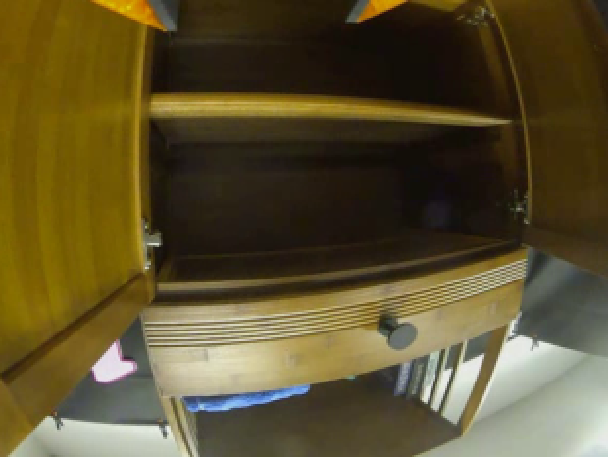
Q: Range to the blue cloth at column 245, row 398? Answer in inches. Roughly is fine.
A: 17 inches.
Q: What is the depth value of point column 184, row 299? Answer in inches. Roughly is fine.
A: 14 inches.
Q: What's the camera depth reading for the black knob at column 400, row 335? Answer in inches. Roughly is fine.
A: 16 inches.
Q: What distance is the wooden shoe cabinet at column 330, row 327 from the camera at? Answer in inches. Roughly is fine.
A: 16 inches.
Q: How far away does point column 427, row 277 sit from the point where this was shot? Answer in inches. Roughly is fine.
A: 18 inches.
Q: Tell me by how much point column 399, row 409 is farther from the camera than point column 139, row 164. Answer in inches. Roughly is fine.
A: 18 inches.
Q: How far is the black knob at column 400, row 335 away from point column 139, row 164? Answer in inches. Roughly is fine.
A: 15 inches.
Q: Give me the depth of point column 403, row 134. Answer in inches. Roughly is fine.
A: 24 inches.
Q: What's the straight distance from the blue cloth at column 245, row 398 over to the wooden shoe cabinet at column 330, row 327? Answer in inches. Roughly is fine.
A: 7 inches.
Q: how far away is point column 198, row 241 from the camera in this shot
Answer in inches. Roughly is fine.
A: 28 inches.
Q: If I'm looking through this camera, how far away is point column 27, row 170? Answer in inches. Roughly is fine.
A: 5 inches.
